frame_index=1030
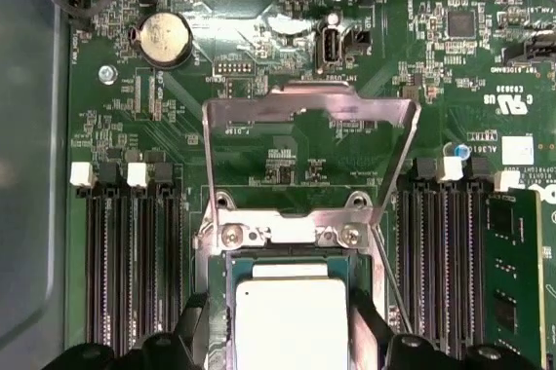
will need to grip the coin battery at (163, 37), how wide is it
2.3 centimeters.
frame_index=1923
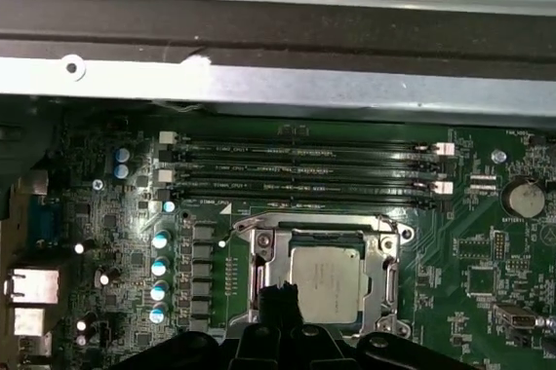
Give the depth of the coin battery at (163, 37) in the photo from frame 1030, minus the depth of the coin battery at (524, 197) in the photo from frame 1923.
-6.2 centimeters.
